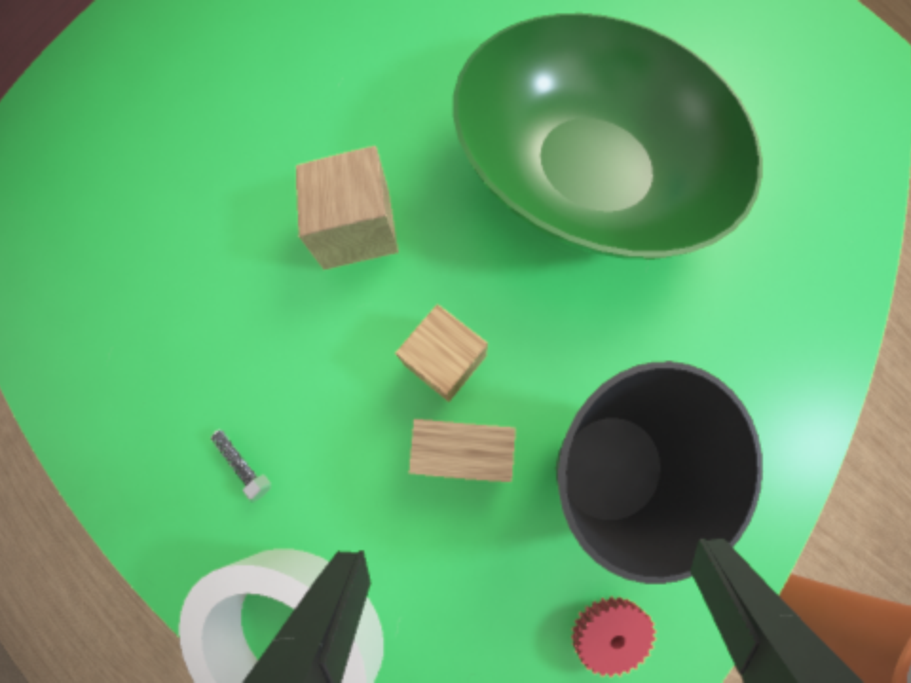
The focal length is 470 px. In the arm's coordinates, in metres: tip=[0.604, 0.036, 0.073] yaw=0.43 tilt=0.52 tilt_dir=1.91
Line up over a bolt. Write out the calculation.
Bolt: at (241, 467)
Going straight down, the gripper lands at: (499, 504)
Gap right in the image ≈ -0.146 m
Gap up in the image ≈ 0.016 m
Image right, in the arm's axes = (cos(yaw), sin(yaw)) = (cos(0.43), sin(0.43)) = (0.909, 0.417)
Image up, in the arm's axes = (-sin(yaw), cos(yaw)) = (-0.417, 0.909)
Move = gap right · image right + gap up · image up = -0.146 · (0.909, 0.417) + 0.016 · (-0.417, 0.909) = (-0.139, -0.046) m
Target = tip + move = (0.604, 0.036) + (-0.139, -0.046) = (0.465, -0.010) m
Length of the move = √((-0.139)² + (-0.046)²) = 0.146 m
Lined up to begin with (within 0.02 m)? 0.146 ≥ 0.02, so no
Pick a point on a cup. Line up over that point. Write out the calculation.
Cup: at (659, 469)
Going straight down, the gripper lands at: (499, 504)
Gap right in the image ≈ 0.092 m
Gap up in the image ≈ 0.015 m
Image right, in the arm's axes = (cos(yaw), sin(yaw)) = (cos(0.43), sin(0.43)) = (0.909, 0.417)
Image up, in the arm's axes = (-sin(yaw), cos(yaw)) = (-0.417, 0.909)
Move = gap right · image right + gap up · image up = 0.092 · (0.909, 0.417) + 0.015 · (-0.417, 0.909) = (0.077, 0.052) m
Target = tip + move = (0.604, 0.036) + (0.077, 0.052) = (0.681, 0.088) m
Length of the move = √(0.077² + 0.052²) = 0.093 m
Lined up to begin with (within 0.02 m)? 0.093 ≥ 0.02, so no
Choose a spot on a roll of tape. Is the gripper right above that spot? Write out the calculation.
Roll of tape: at (223, 628)
Going straight down, the gripper lands at: (499, 504)
Gap right in the image ≈ -0.157 m
Gap up in the image ≈ -0.080 m
Image right, in the arm's axes = (cos(yaw), sin(yaw)) = (cos(0.43), sin(0.43)) = (0.909, 0.417)
Image up, in the arm's axes = (-sin(yaw), cos(yaw)) = (-0.417, 0.909)
Move = gap right · image right + gap up · image up = -0.157 · (0.909, 0.417) + (-0.080) · (-0.417, 0.909) = (-0.109, -0.138) m
Target = tip + move = (0.604, 0.036) + (-0.109, -0.138) = (0.495, -0.102) m
Length of the move = √((-0.109)² + (-0.138)²) = 0.176 m
Lined up (within 0.02 m)? 0.176 ≥ 0.02, so no
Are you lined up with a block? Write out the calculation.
Block: at (462, 450)
Going straight down, the gripper lands at: (499, 504)
Gap right in the image ≈ -0.019 m
Gap up in the image ≈ 0.030 m
Image right, in the arm's axes = (cos(yaw), sin(yaw)) = (cos(0.43), sin(0.43)) = (0.909, 0.417)
Image up, in the arm's axes = (-sin(yaw), cos(yaw)) = (-0.417, 0.909)
Move = gap right · image right + gap up · image up = -0.019 · (0.909, 0.417) + 0.030 · (-0.417, 0.909) = (-0.030, 0.019) m
Target = tip + move = (0.604, 0.036) + (-0.030, 0.019) = (0.574, 0.055) m
Length of the move = √((-0.030)² + 0.019²) = 0.036 m
Lined up (within 0.02 m)? 0.036 ≥ 0.02, so no
